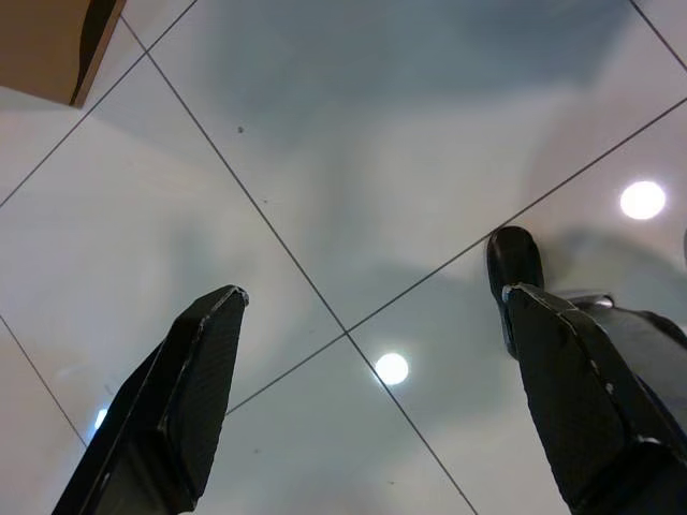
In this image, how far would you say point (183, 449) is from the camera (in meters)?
0.073

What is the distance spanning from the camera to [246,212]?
78.9 cm

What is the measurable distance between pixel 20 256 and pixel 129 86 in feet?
1.379

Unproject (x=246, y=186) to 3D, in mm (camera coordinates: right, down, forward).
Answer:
(-178, -127, 785)

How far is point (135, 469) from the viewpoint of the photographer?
6.5cm

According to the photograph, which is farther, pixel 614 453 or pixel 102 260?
pixel 102 260

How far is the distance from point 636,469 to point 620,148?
2.197 ft

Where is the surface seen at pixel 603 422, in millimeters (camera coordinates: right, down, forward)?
(42, 27, 71)

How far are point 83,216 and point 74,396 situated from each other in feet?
1.202

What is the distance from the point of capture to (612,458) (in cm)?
6.8

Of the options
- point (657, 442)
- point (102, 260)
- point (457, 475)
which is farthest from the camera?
point (102, 260)

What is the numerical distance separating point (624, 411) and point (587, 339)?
0.048 ft

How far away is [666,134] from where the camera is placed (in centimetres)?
59.4

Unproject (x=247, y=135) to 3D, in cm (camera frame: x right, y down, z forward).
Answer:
(-17.8, -21.9, 79.1)

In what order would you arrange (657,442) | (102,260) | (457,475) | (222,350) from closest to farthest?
(657,442)
(222,350)
(457,475)
(102,260)

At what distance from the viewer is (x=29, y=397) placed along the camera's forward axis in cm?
90.5

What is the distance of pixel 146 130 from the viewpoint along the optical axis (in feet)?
2.724

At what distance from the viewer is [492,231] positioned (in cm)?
66.6

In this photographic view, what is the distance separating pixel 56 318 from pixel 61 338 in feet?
0.142

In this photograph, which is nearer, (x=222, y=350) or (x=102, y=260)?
(x=222, y=350)

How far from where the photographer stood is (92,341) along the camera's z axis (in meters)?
0.870

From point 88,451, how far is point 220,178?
2.548 feet

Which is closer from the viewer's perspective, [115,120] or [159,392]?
[159,392]
